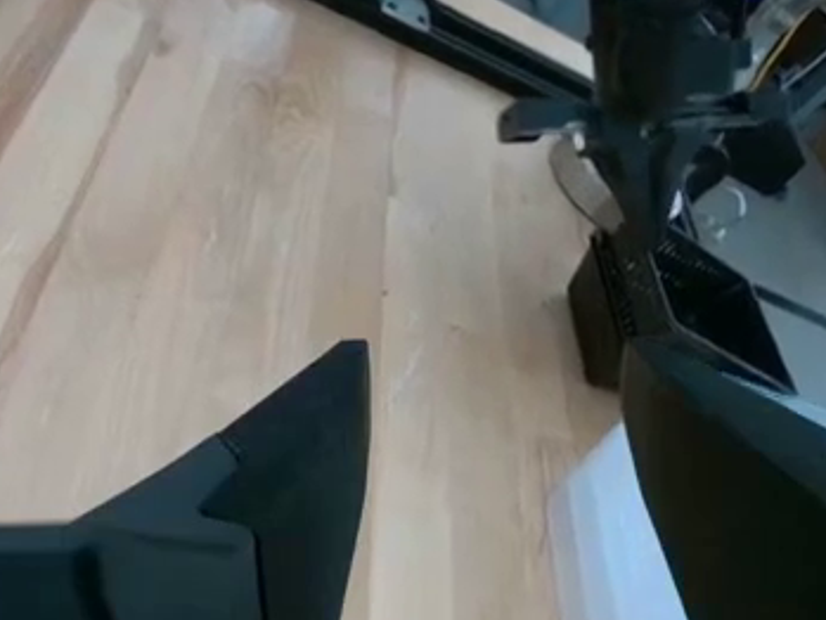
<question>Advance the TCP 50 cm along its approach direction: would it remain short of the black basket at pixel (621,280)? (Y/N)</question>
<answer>N</answer>
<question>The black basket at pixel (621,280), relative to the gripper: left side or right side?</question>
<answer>right</answer>
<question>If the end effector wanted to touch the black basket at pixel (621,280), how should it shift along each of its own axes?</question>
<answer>right: 12.8 cm, down: 15.9 cm, forward: 39.3 cm</answer>
